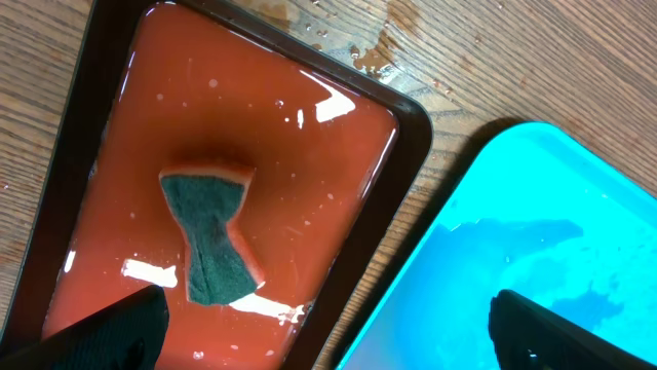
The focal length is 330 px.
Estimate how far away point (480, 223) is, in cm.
27.4
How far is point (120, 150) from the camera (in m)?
0.203
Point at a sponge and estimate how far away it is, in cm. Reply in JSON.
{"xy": [206, 186], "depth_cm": 19.2}
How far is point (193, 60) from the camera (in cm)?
19.6
